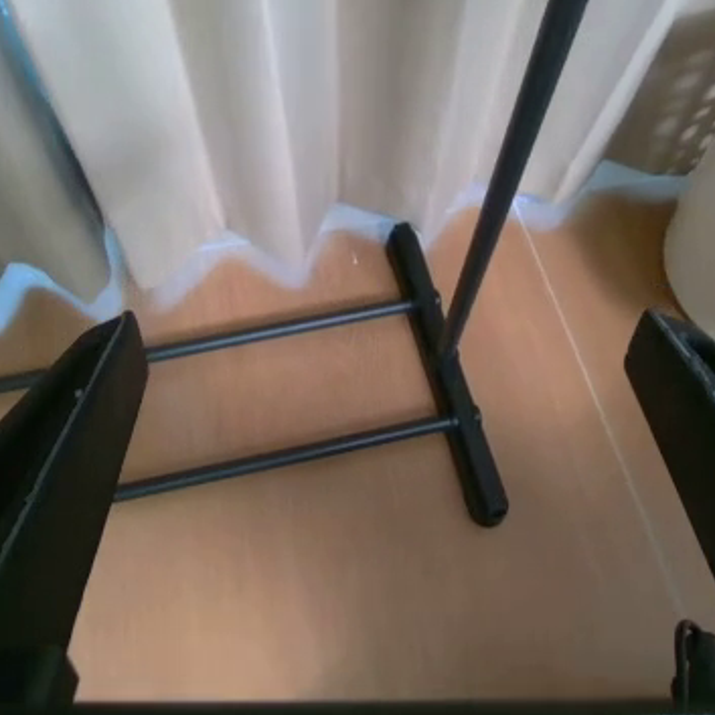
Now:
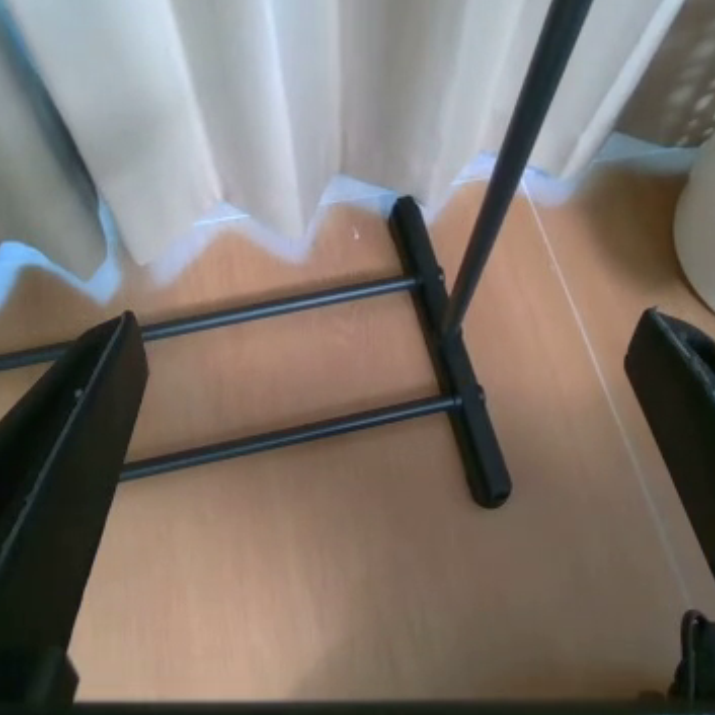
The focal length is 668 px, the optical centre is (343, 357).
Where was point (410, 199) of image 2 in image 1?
[407, 225]
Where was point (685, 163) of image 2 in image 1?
[673, 190]
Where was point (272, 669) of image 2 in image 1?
[271, 688]
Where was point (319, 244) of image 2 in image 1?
[318, 269]
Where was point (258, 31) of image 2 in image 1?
[260, 64]
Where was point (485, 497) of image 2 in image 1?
[482, 516]
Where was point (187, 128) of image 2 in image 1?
[191, 156]
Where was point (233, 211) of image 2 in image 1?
[235, 238]
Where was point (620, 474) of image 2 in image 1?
[615, 493]
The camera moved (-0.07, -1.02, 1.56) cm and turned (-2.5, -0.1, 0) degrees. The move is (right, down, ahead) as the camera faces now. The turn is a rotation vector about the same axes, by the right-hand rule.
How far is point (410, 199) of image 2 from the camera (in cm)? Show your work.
In image 1: (407, 225)
Lens distortion: small
Corrected for the turn = (407, 225) rotated by (2.5, 0.1, 0) degrees = (409, 194)
Disparity in y = 194 - 199 = -5 px, too small to triangulate
Estimated depth ≈ 86.7 cm
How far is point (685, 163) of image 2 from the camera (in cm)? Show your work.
In image 1: (673, 190)
Lens distortion: small
Corrected for the turn = (673, 190) rotated by (2.5, 0.1, 0) degrees = (678, 159)
Disparity in x = 678 - 685 = -7 px, too small to triangulate
Estimated depth ≈ 92.9 cm
